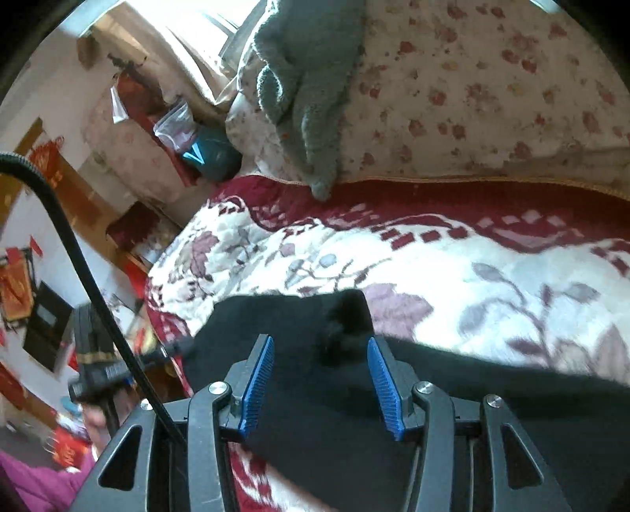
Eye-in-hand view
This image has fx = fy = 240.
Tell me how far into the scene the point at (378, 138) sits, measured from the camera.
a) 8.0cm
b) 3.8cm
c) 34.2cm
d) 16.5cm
c
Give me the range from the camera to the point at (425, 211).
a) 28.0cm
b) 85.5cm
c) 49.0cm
a
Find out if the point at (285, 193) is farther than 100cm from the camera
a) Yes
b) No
b
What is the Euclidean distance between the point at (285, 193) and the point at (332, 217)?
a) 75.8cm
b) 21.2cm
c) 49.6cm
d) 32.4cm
b
